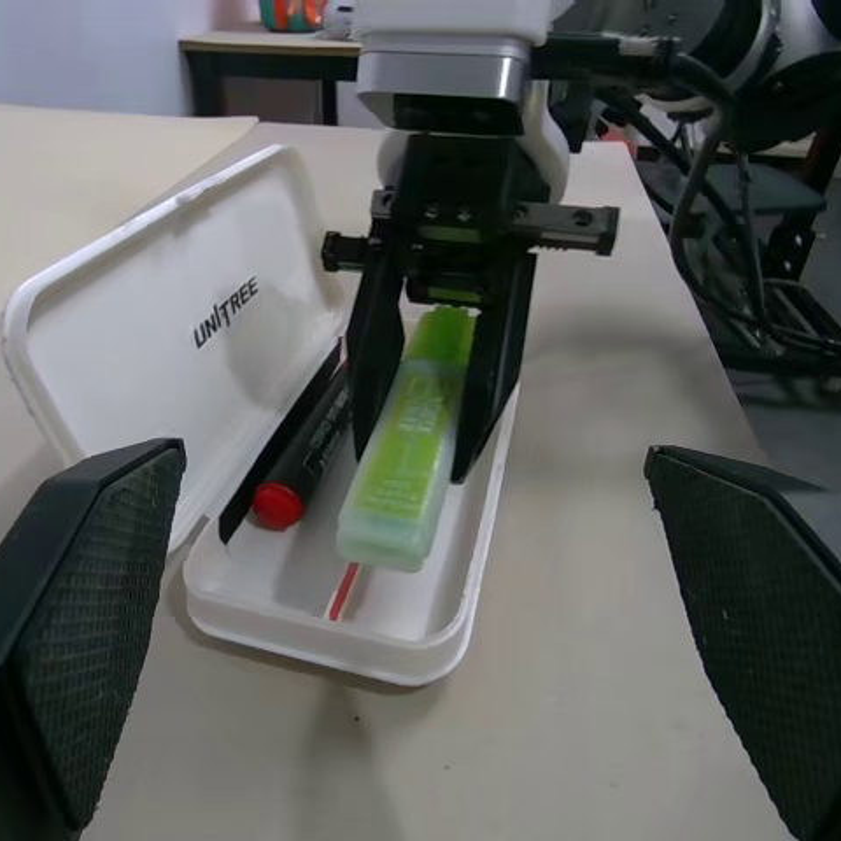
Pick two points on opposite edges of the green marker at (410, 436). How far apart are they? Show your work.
True span ≈ 2.3 cm
Edges: (378, 427), (452, 448)
Apparent span = √((452 - 378)² + (448 - 427)²) = 77 px
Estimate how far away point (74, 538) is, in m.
0.067
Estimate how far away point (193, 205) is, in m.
0.217
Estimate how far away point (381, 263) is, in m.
0.215
